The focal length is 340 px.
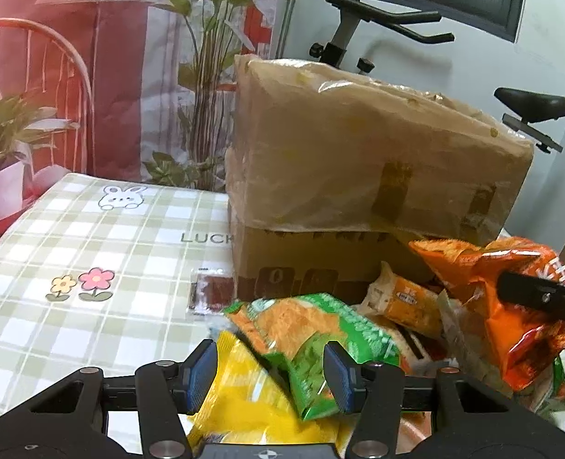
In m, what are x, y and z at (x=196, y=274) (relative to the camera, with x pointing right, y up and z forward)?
(-0.096, -0.049, 0.374)

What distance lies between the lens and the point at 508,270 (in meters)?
0.182

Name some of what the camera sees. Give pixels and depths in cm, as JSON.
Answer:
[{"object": "desk", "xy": [59, 250], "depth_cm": 36.7}]

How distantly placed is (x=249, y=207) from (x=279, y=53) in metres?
1.301

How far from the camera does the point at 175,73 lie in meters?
0.655

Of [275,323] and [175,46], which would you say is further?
[175,46]

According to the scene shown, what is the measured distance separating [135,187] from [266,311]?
393 millimetres

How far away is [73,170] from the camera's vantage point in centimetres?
55.8

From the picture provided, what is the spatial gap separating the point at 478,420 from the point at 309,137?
0.227 meters

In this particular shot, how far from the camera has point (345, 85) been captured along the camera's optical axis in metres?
0.236

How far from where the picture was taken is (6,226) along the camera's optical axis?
0.453 m

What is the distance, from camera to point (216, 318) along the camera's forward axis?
32.5 cm

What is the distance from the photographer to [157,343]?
0.285 m

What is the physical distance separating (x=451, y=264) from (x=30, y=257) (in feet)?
1.468

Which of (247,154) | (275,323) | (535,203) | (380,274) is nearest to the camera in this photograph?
(275,323)

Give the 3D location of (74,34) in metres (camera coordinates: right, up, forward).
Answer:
(-0.335, 0.335, 0.426)

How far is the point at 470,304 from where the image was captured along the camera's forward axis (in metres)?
0.206

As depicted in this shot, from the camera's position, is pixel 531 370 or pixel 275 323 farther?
pixel 275 323
